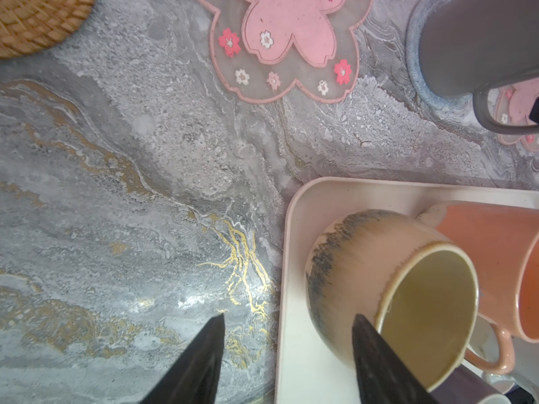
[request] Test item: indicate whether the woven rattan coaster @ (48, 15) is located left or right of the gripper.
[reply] left
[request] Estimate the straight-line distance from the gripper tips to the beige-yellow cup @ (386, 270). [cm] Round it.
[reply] 6
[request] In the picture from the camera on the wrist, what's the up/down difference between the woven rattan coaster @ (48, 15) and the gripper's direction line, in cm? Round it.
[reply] up by 11
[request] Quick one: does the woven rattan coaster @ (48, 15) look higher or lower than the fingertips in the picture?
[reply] higher
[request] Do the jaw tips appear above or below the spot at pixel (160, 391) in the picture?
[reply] above
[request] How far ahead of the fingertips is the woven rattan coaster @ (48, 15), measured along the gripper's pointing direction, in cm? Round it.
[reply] 9
